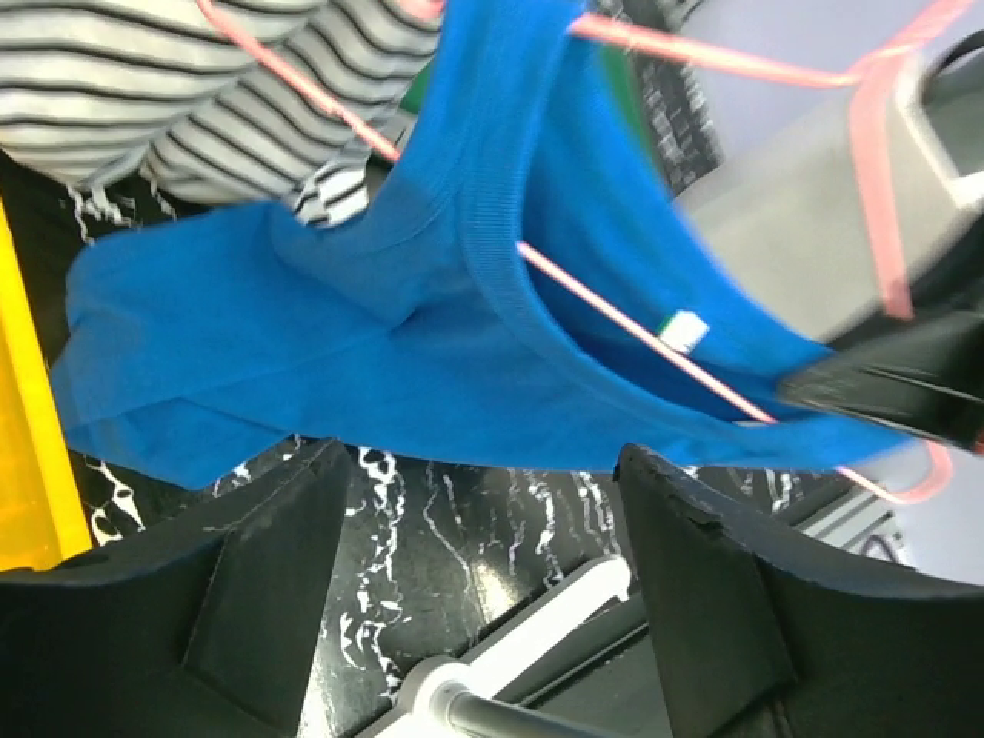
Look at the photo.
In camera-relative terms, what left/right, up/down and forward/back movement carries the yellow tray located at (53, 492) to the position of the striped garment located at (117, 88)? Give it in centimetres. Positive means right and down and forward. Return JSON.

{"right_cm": 5, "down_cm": -18, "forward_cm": -3}

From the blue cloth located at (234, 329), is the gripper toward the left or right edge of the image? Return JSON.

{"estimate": "right"}

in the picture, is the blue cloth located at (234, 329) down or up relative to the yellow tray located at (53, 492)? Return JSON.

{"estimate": "up"}

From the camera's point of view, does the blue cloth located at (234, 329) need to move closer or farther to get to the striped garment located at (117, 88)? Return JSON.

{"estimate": "closer"}

